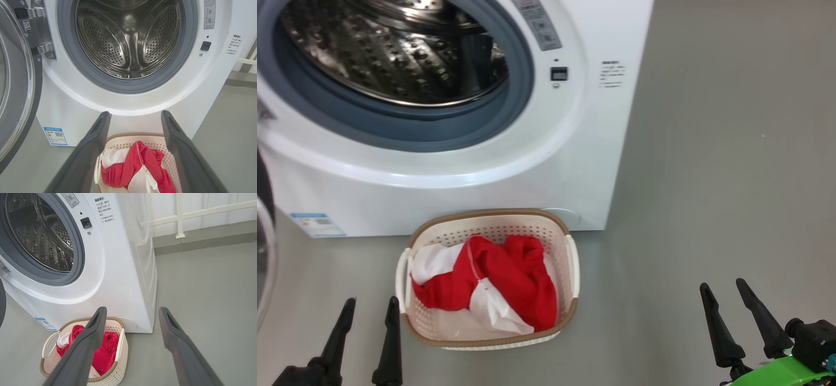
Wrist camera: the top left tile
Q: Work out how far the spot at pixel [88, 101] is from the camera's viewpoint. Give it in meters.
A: 0.452 m
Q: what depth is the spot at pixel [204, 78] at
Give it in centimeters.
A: 38.0 cm
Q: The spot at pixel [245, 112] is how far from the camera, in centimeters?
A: 103.1 cm
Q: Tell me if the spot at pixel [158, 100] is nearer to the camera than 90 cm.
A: yes
